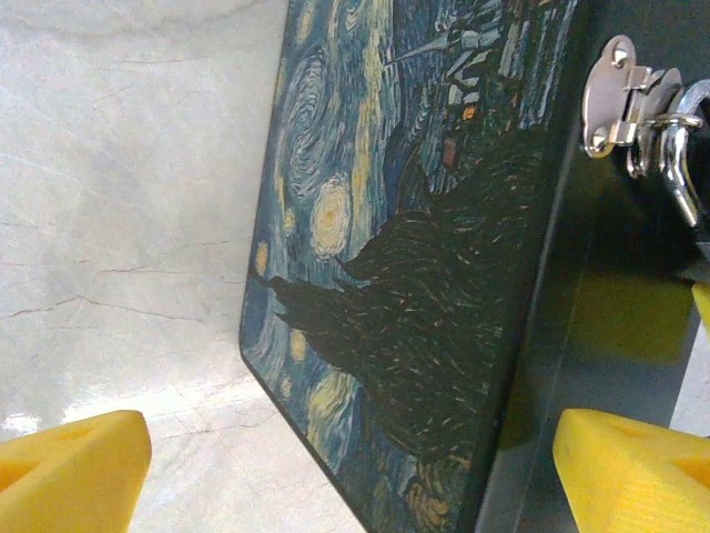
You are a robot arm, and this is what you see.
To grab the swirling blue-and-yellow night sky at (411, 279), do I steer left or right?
Right
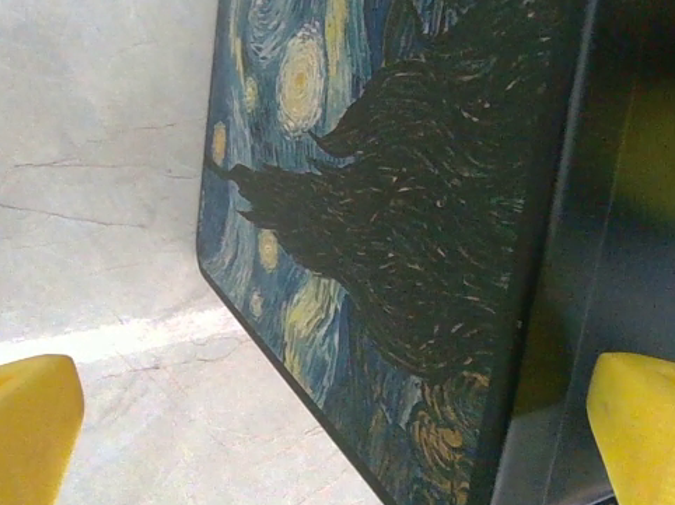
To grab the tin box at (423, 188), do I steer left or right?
Right
